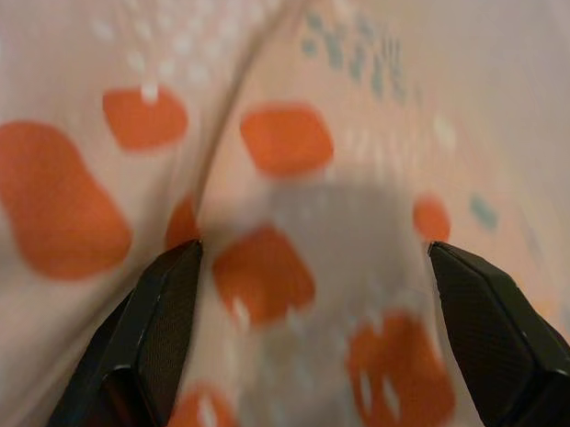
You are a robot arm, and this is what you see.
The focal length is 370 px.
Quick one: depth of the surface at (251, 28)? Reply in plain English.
The camera is 0.124 metres from the surface at (251, 28).
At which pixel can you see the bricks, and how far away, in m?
I can't spot any bricks.
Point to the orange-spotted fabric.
(294, 185)
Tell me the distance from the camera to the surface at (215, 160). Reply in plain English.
Approximately 0.109 metres.
